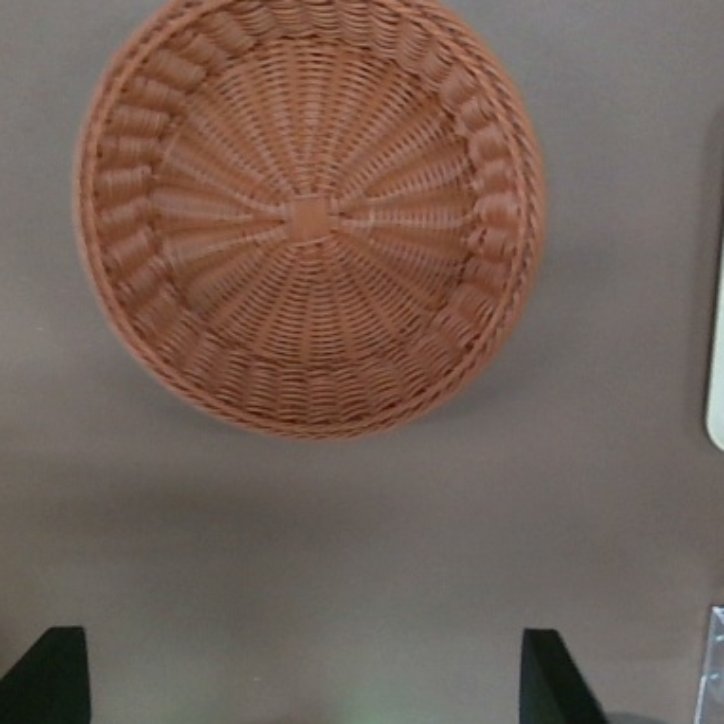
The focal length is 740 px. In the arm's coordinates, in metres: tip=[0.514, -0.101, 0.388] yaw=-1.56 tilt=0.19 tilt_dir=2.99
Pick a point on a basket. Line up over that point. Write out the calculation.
Basket: pixel (309, 199)
Spot straight below the gripper: (360, 294)
Error right in the picture ≈ -0.033 m
Error up in the picture ≈ 0.064 m
Picture right, in the arm's axes = (cos(yaw), sin(yaw)) = (cos(-1.56), sin(-1.56)) = (0.011, -1.000)
Picture up, in the arm's axes = (-sin(yaw), cos(yaw)) = (1.000, 0.011)
Move = error right × picture right + error up × picture up = -0.033 × (0.011, -1.000) + 0.064 × (1.000, 0.011) = (0.064, 0.034) m
Goal = tip + move = (0.514, -0.101) + (0.064, 0.034) = (0.578, -0.067) m
Length of the move = √(0.064² + 0.034²) = 0.072 m
Lined up to begin with (within 0.02 m)? 0.072 ≥ 0.02, so no
